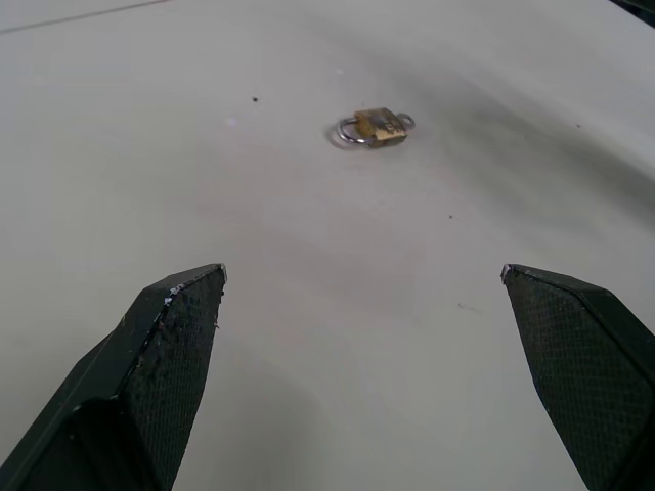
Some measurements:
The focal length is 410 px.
When you look at this picture and think about how far things are from the camera, which would you say is nearer, pixel <296, 392> or pixel <340, 127>?
Pixel <296, 392>.
I'd like to know the distance between pixel <296, 392> and pixel <520, 314>.
2.4 inches.
Measure the straight-line distance from pixel <340, 127> to pixel <270, 102>.
1.5 inches.
